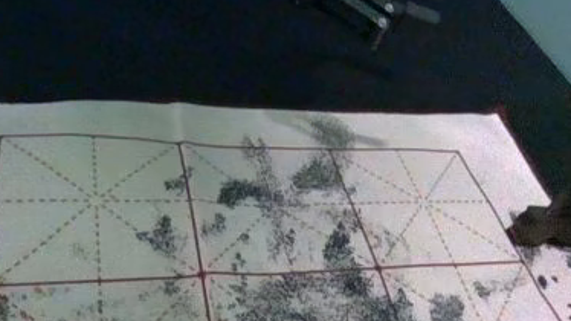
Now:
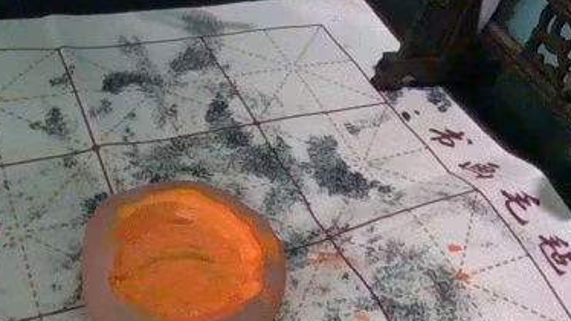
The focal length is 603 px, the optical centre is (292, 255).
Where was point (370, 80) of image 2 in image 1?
[506, 230]
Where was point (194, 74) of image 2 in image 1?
[317, 194]
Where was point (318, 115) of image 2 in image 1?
[446, 267]
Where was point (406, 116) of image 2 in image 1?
[543, 283]
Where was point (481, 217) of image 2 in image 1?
out of view
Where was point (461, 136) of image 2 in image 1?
out of view
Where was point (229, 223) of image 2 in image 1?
out of view
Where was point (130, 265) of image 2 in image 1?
out of view
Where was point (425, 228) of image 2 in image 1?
out of view
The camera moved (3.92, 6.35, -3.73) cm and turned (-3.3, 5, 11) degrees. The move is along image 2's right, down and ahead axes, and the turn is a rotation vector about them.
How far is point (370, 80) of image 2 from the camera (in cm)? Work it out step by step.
Match in image 1: (506, 230)
Lens distortion: small
Without the rotation = (506, 230) rotated by (3.3, -5, -11) degrees = (438, 162)
Shift in y = 162 − 80 = 82 px
Pixels from centre = 162 − 255 = -93 px
Depth = (focal length × move down − pixels from centre × move ahead) / shift = (603 × 6.35 − (-93) × (-3.73)) / 82 = (3829.05 − 346.89) / 82 = 3482.16 / 82 = 42.5 cm
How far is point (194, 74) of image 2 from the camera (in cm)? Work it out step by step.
Match in image 1: (317, 194)
Lens distortion: small
Without the rotation = (317, 194) rotated by (3.3, -5, -11) degrees = (249, 160)
Shift in y = 160 − 74 = 86 px
Pixels from centre = 160 − 255 = -95 px
Depth = (focal length × move down − pixels from centre × move ahead) / shift = (603 × 6.35 − (-95) × (-3.73)) / 86 = (3829.05 − 354.35) / 86 = 3474.7 / 86 = 40.4 cm
